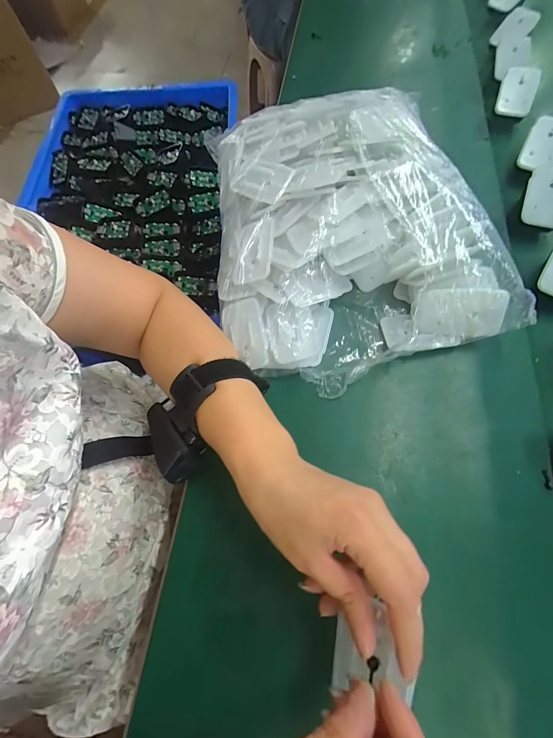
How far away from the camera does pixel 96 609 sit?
0.926 ft

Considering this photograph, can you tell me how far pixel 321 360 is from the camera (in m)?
0.312

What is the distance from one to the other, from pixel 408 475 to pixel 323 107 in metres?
0.374

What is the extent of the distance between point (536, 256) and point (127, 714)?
0.638 meters

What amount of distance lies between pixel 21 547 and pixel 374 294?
347 mm

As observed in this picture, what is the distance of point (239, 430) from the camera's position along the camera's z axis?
0.223 meters

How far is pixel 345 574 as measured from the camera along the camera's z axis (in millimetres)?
181

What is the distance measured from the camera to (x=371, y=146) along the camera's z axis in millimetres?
307

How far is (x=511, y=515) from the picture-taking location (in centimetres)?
24.7

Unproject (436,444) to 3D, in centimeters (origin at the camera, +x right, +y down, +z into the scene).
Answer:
(13.5, 6.4, 27.2)

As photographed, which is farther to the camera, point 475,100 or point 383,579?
point 475,100

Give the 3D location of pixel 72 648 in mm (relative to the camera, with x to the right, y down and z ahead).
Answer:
(-178, 244, 280)

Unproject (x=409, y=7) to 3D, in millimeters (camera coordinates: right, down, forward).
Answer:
(231, -625, 554)

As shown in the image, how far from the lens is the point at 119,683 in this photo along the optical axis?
1.077 feet

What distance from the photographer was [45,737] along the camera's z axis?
0.586 meters

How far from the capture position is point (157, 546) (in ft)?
1.088

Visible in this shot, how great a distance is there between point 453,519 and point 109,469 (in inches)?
11.90

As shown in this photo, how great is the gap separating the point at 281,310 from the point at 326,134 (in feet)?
0.627

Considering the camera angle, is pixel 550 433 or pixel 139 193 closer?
pixel 550 433

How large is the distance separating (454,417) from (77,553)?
0.340m

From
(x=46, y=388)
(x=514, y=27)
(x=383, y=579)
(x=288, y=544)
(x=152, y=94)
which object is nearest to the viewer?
(x=383, y=579)

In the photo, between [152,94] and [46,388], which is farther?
[152,94]

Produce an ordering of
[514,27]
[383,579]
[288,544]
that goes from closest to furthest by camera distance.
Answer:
[383,579] < [288,544] < [514,27]
